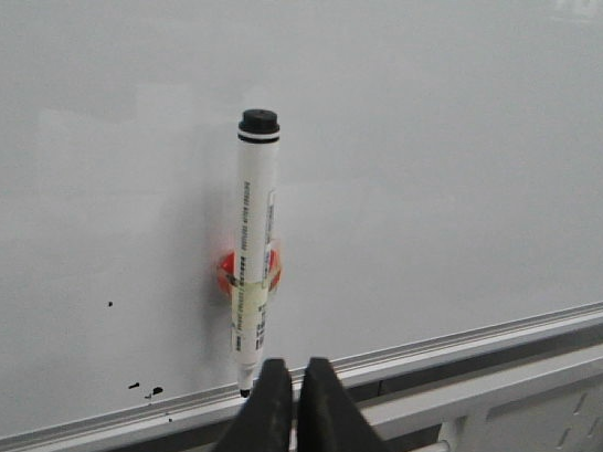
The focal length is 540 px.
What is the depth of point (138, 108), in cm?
19.7
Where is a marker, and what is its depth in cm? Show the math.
Location: (257, 135)
Edges: (234, 252), (270, 253)
Size in the image = sqrt((270 - 234)^2 + (253 - 252)^2) = 36 px
Physical size ≈ 1.4 cm
Depth = focal length * physical size / size in the image = 540 * 1.4 / 36 = 21.0 cm
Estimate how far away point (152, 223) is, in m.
0.220
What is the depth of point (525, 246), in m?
0.333
